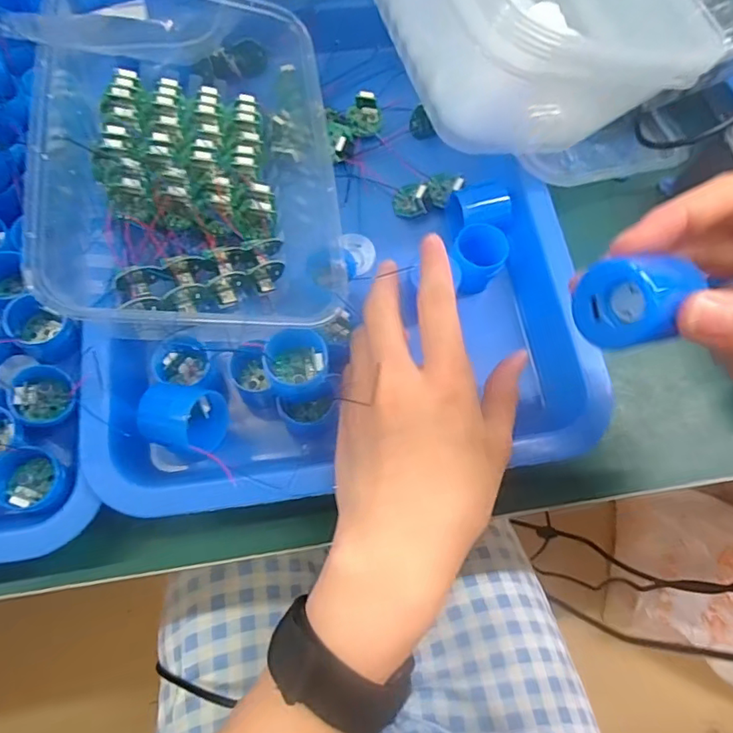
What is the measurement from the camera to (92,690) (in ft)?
4.580

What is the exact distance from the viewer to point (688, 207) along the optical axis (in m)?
0.177

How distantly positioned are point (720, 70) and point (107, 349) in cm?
40.9

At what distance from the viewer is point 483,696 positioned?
0.374 metres

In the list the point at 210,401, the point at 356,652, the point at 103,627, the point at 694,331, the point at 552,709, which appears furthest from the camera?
the point at 103,627

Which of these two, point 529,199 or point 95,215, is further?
point 529,199

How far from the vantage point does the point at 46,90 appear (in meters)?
0.291

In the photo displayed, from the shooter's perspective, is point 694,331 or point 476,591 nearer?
point 694,331

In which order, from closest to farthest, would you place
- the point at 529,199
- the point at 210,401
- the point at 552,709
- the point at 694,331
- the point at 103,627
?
the point at 694,331, the point at 210,401, the point at 529,199, the point at 552,709, the point at 103,627

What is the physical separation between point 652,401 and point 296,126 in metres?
0.271

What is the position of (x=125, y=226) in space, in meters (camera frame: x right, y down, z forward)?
(-0.132, -0.076, 0.287)

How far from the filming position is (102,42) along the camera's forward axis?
1.028 ft

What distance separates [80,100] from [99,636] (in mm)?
1541

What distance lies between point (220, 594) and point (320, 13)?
16.16 inches

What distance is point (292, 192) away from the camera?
32.1cm

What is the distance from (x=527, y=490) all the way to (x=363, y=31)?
0.327 meters

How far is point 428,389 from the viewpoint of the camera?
8.64 inches

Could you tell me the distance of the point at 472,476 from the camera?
218 mm

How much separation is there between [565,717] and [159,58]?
51.2 cm

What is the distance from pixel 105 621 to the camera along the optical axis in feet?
4.719

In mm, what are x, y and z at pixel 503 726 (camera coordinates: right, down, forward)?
(92, 242, 364)

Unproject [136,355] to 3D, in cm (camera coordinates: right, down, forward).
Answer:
(-12.1, -0.6, 27.5)

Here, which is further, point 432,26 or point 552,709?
point 552,709
